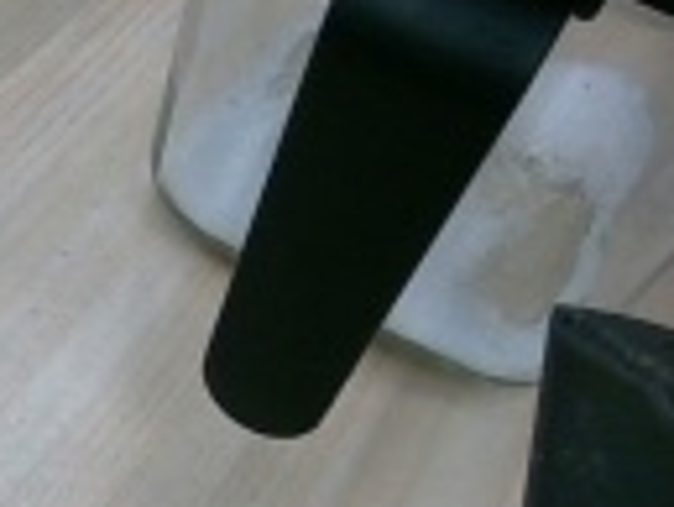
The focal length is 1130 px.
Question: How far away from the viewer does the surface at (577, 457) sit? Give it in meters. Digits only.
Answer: 0.098

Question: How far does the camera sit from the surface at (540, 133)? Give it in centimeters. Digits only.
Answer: 13.7

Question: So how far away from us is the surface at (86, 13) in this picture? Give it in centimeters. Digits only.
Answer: 20.3

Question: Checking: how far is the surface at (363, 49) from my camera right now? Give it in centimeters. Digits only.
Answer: 10.6

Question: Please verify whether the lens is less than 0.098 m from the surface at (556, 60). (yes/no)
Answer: No

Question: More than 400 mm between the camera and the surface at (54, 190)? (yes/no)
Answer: No

